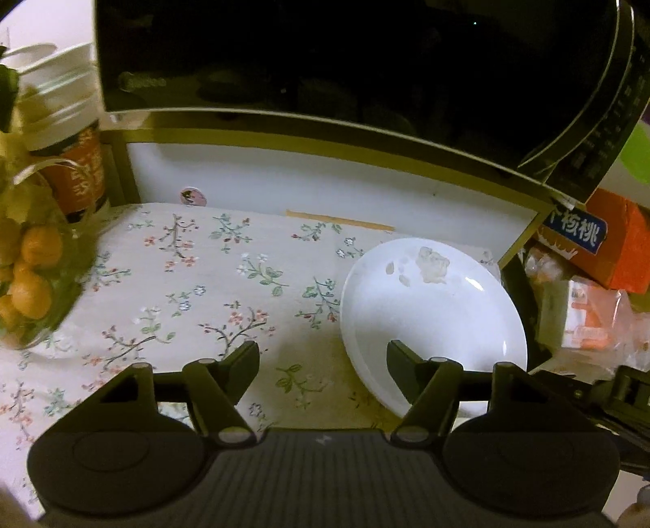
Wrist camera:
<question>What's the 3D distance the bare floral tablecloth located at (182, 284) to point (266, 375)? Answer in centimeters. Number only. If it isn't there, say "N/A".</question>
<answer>9.8</answer>
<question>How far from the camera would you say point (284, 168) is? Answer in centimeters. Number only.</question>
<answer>26.3</answer>
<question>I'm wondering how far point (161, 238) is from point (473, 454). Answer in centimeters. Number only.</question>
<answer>26.8</answer>
